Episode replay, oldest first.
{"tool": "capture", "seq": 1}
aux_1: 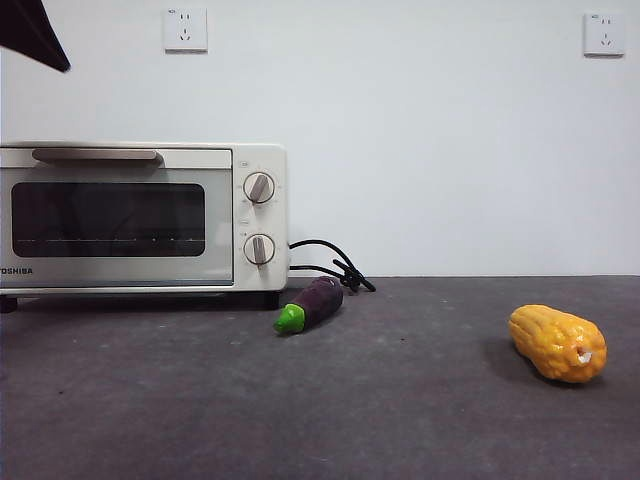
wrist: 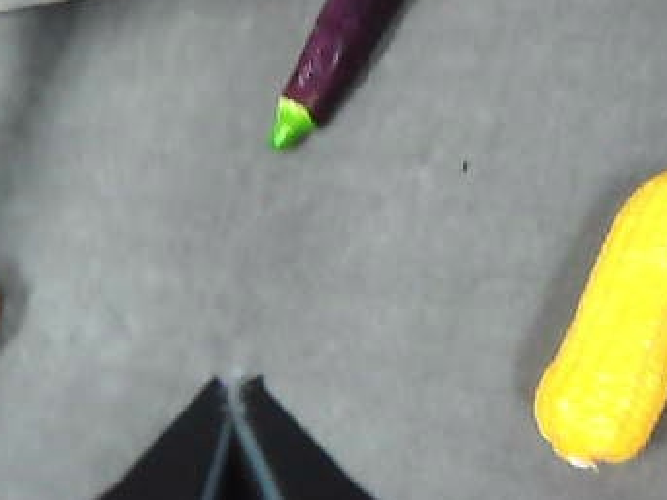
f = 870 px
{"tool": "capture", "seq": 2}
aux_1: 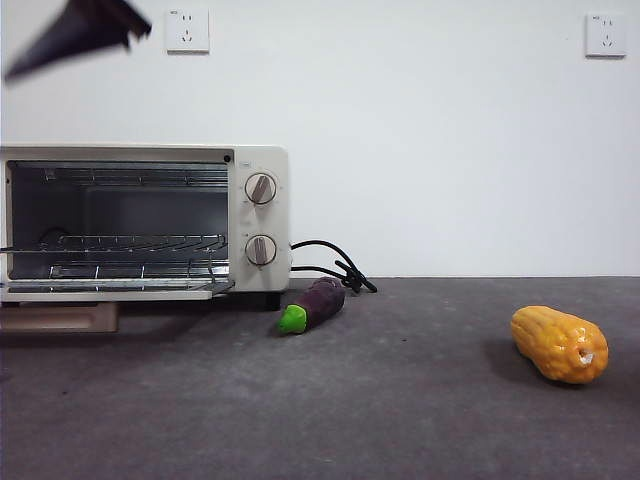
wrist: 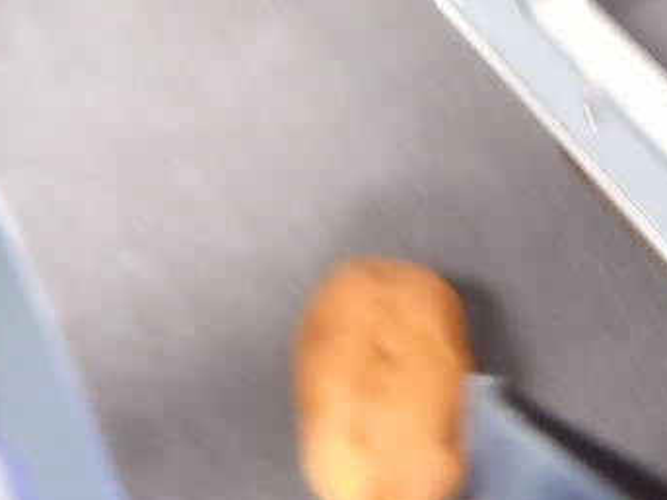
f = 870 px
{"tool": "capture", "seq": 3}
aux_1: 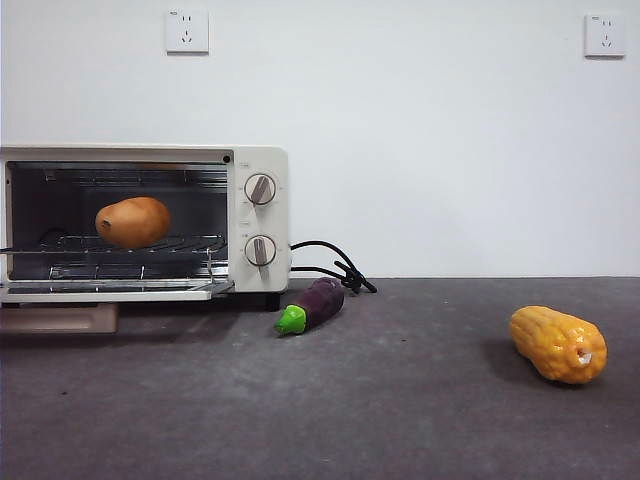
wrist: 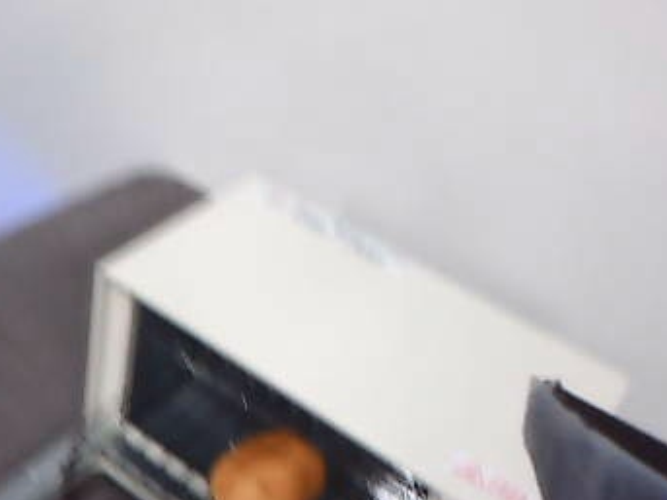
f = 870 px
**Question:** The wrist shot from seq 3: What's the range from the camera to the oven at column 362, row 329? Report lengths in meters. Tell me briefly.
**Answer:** Around 0.659 metres.

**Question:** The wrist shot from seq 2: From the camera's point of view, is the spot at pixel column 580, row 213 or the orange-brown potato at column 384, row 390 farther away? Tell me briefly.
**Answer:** It's the spot at pixel column 580, row 213.

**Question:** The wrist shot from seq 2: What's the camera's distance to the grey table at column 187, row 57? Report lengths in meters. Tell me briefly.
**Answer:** Depth: 0.415 metres.

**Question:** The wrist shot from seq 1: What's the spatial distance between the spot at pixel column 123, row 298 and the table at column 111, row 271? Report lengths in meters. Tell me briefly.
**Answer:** I get 0.025 metres.

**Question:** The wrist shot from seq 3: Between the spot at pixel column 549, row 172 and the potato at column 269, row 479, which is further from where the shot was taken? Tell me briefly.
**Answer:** That's the spot at pixel column 549, row 172.

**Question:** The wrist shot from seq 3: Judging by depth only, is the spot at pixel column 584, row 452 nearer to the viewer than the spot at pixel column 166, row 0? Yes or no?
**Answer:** yes

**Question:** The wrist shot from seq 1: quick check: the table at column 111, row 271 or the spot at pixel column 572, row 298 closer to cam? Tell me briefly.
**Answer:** The spot at pixel column 572, row 298, I think.

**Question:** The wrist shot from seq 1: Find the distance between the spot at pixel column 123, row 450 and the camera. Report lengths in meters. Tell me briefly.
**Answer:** The camera is 0.515 metres from the spot at pixel column 123, row 450.

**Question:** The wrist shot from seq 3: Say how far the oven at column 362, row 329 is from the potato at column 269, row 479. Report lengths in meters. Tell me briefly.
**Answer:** I'd say 0.130 metres.

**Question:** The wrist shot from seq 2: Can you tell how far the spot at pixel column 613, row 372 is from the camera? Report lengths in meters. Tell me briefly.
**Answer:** It's about 0.331 metres away.

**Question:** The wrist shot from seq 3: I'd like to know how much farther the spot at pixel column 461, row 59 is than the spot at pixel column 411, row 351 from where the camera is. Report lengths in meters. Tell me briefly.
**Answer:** By about 0.216 metres.

